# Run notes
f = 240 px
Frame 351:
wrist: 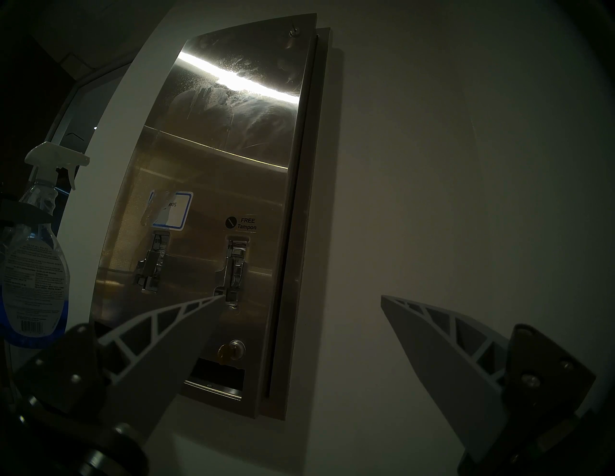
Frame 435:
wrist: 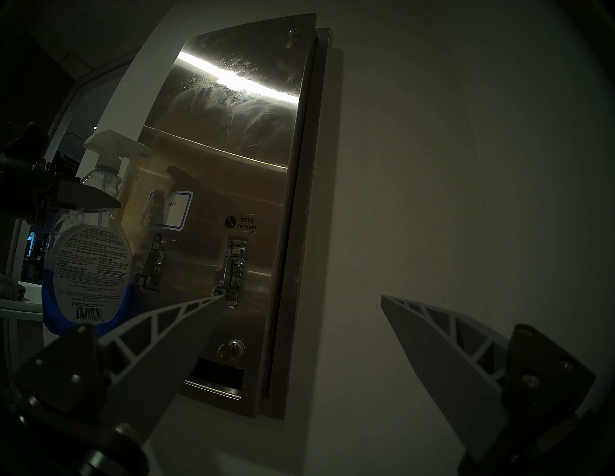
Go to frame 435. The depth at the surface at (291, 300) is 29.6 centimetres.
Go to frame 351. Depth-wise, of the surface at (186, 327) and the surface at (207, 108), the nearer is the surface at (186, 327).
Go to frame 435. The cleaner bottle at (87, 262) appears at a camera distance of 23.9 centimetres.
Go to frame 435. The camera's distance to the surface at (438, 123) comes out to 34.4 centimetres.
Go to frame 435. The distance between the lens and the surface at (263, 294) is 26.9 centimetres.
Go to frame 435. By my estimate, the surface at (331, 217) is 33.2 centimetres from the camera.
